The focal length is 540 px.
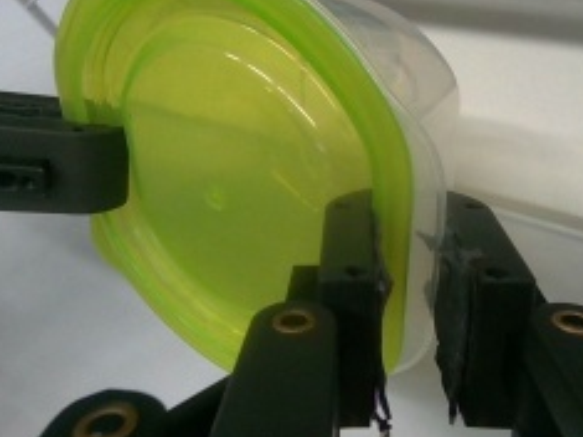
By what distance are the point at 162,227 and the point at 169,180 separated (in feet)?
0.06

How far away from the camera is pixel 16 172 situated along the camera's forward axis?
127mm

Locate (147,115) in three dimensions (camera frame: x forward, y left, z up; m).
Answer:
(0.139, 0.035, 0.026)

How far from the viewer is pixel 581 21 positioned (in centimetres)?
21.6

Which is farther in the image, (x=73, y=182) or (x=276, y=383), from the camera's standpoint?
(x=73, y=182)

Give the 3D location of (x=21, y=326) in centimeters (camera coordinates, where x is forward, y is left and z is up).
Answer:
(26.4, 12.4, -5.0)

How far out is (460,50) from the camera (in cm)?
23.1

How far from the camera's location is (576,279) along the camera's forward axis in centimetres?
18.0

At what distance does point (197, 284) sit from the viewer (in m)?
0.16

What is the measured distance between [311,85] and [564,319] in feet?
0.20

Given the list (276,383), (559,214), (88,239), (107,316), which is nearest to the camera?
(276,383)

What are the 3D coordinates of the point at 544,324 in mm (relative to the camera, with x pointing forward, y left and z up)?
(69, -34, -14)

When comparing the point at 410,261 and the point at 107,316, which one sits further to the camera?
the point at 107,316

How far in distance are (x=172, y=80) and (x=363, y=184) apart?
55 millimetres

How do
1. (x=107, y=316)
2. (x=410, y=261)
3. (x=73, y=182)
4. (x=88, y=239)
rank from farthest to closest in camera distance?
(x=88, y=239)
(x=107, y=316)
(x=73, y=182)
(x=410, y=261)

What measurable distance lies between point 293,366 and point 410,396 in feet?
0.43

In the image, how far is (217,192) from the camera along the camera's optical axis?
0.14 m

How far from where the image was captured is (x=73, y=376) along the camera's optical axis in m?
0.24

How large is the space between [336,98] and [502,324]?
0.05 m

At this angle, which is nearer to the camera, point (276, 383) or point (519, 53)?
point (276, 383)

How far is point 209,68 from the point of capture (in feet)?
0.39

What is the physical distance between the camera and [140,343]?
9.23 inches

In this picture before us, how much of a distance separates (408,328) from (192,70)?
7.3cm
